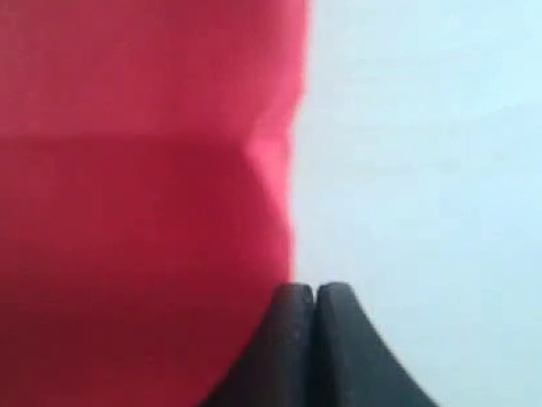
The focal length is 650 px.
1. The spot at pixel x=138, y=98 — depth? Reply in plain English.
I'd estimate 5.2 inches.
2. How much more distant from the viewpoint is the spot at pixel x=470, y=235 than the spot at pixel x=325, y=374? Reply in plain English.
By about 2.2 inches.
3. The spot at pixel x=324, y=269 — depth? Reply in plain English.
5.9 inches, roughly.
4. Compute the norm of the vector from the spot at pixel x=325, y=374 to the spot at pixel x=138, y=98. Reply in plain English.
2.7 inches or so.
